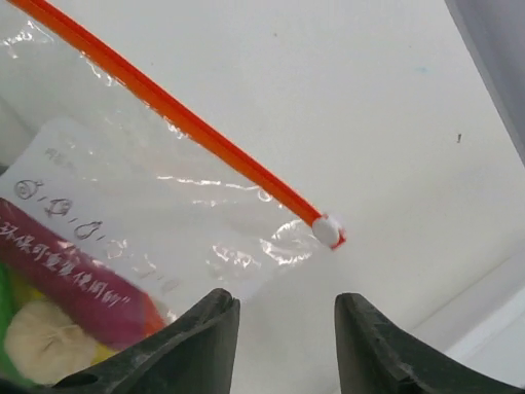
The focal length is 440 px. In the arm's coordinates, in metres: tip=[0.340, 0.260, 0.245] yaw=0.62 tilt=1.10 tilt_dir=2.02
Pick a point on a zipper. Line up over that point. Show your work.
Zipper: at (95, 45)
Going straight down, the gripper lands at: (197, 320)
Offset right in the picture ≈ -0.099 m
Offset up in the picture ≈ 0.231 m
Picture right, in the arm's axes = (cos(yaw), sin(yaw)) = (cos(0.62), sin(0.62)) = (0.814, 0.581)
Picture up, in the arm's axes = (-sin(yaw), cos(yaw)) = (-0.581, 0.814)
Move = offset right × picture right + offset up × picture up = -0.099 × (0.814, 0.581) + 0.231 × (-0.581, 0.814) = (-0.215, 0.131) m
Goal = tip + move = (0.340, 0.260) + (-0.215, 0.131) = (0.125, 0.391) m
Distance to move = √((-0.215)² + 0.131²) = 0.252 m
Lined up before the move (within 0.02 m)? 0.252 ≥ 0.02, so no
